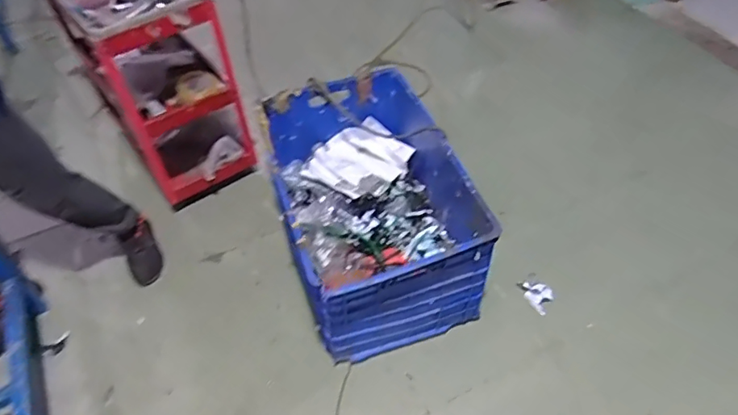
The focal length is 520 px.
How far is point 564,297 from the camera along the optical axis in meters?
1.662

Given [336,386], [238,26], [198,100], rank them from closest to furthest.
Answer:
1. [336,386]
2. [198,100]
3. [238,26]

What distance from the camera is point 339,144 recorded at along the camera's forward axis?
1.922 meters

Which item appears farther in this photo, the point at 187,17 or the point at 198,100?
the point at 198,100

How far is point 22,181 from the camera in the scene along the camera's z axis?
1.352 m

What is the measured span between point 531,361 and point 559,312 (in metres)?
0.183

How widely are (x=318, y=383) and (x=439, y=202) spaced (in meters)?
0.682

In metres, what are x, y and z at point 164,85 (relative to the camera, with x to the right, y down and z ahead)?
(-0.734, -0.436, 1.907)

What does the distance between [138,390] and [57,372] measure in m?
0.259

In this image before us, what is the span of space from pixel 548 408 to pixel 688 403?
1.291ft

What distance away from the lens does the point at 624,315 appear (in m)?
1.647

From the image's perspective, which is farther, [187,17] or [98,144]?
[98,144]

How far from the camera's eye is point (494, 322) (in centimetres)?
160.7

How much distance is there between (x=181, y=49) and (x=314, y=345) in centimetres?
115.1

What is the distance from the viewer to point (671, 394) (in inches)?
59.89

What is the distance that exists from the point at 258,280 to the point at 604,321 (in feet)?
3.656

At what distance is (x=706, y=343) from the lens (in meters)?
1.600

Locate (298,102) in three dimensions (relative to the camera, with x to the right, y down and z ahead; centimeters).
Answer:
(-23.8, -35.0, 177.1)

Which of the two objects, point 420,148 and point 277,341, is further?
point 420,148

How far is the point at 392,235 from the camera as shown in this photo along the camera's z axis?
65.11 inches

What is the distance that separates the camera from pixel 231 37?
197.9 centimetres

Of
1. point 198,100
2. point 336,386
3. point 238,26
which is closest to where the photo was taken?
point 336,386

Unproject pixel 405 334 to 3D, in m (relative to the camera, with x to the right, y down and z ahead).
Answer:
(0.107, 0.373, 1.531)
